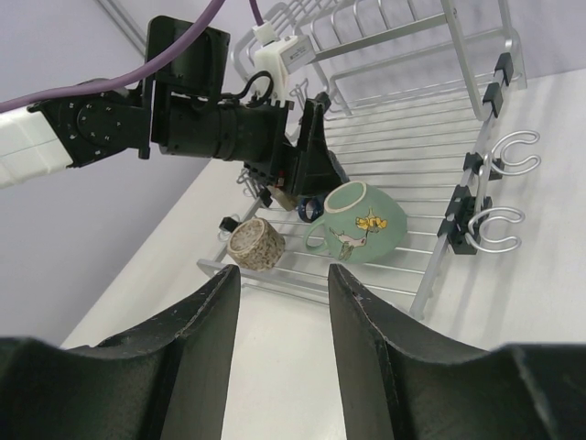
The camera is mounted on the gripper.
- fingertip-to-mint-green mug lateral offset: 7.5 centimeters right.
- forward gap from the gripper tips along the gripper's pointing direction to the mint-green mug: 15.6 centimeters.
